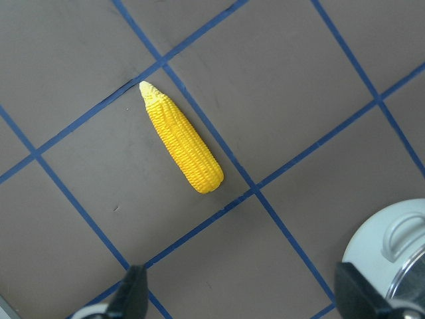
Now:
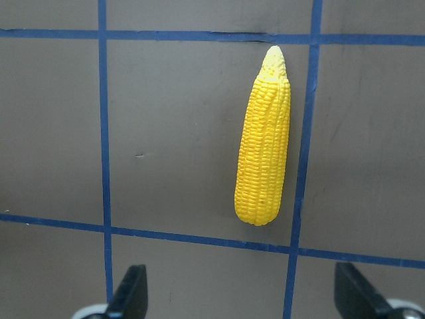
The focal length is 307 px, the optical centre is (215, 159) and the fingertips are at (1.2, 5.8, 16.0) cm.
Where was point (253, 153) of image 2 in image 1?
[177, 148]
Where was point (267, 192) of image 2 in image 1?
[204, 164]
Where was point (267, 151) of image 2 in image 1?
[184, 141]
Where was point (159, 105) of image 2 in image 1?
[103, 168]
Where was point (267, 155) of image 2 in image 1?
[186, 143]
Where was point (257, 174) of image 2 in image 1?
[189, 158]
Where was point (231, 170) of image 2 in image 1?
[177, 171]
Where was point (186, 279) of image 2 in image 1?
[209, 264]
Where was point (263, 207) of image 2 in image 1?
[209, 173]
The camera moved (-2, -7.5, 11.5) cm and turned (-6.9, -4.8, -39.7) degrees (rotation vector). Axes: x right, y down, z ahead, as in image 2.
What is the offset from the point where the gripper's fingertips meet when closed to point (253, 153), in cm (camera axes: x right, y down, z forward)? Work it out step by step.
Same point in image 1: (177, 148)
Lens distortion: small
With the camera's turn undone = (177, 148) rotated by (6.9, 4.8, 39.7) degrees = (229, 100)
Shift in y = 100 - 153 = -53 px
Pixels from centre = 100 - 159 = -59 px
Depth = (focal length * move down - pixels from centre * move ahead) / shift = (307 * (-7.5) - (-59) * 11.5) / (-53) = (-2302.5 - (-678.5)) / (-53) = -1624 / (-53) = 30.6 cm
Right of the camera = (x - centre x) * depth / focal length = (253 - 215) * 30.6 / 307 = 3.8 cm
Down from the camera = (y - centre y) * depth / focal length = (153 - 159) * 30.6 / 307 = -0.6 cm
Offset = (right, down, depth) - fingertips = (3.8, -0.6, 30.6) - (1.2, 5.8, 16.0) = (2.6, -6.4, 14.6) cm
Would closing now pinch that exact spot? no
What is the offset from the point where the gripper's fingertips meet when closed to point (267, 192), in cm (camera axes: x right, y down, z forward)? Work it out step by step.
Same point in image 1: (204, 164)
Lens distortion: small
With the camera's turn undone = (204, 164) rotated by (6.9, 4.8, 39.7) degrees = (239, 130)
Shift in y = 130 - 192 = -62 px
Pixels from centre = 130 - 159 = -29 px
Depth = (focal length * move down - pixels from centre * move ahead) / shift = (307 * (-7.5) - (-29) * 11.5) / (-62) = (-2302.5 - (-333.5)) / (-62) = -1969 / (-62) = 31.8 cm
Right of the camera = (x - centre x) * depth / focal length = (267 - 215) * 31.8 / 307 = 5.4 cm
Down from the camera = (y - centre y) * depth / focal length = (192 - 159) * 31.8 / 307 = 3.4 cm
Offset = (right, down, depth) - fingertips = (5.4, 3.4, 31.8) - (1.2, 5.8, 16.0) = (4.2, -2.4, 15.8) cm
Would closing now pinch that exact spot? no
